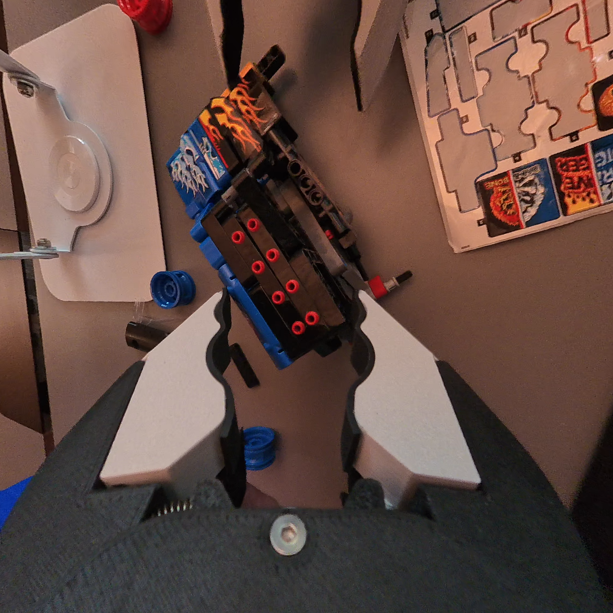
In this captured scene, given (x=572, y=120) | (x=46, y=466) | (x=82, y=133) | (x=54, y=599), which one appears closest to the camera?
(x=54, y=599)

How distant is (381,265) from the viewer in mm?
202

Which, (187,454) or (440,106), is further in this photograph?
(440,106)

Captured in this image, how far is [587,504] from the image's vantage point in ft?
0.574

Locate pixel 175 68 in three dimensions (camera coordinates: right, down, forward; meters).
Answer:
(-0.097, -0.174, 0.229)

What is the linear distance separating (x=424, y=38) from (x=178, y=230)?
0.664 feet

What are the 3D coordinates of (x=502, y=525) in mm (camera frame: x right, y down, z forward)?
(35, 39, 53)

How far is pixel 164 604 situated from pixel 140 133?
295 millimetres

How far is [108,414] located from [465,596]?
78 mm

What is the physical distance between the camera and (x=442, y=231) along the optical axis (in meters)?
0.189

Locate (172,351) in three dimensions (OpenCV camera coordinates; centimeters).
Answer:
(-4.2, 1.4, 9.2)

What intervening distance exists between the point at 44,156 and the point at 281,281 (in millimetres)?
304

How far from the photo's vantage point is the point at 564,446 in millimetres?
183

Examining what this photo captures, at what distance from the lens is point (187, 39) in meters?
0.222

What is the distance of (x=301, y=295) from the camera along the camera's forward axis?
0.130m

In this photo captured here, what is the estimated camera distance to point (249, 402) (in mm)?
253

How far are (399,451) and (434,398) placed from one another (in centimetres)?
2.0

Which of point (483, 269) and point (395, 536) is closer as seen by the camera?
point (395, 536)

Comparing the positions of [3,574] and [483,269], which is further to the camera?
[483,269]

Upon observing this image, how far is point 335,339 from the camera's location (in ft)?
0.503

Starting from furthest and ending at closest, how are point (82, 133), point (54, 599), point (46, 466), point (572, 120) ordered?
1. point (82, 133)
2. point (572, 120)
3. point (46, 466)
4. point (54, 599)

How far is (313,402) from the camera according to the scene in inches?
9.17

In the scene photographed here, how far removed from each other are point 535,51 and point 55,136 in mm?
354
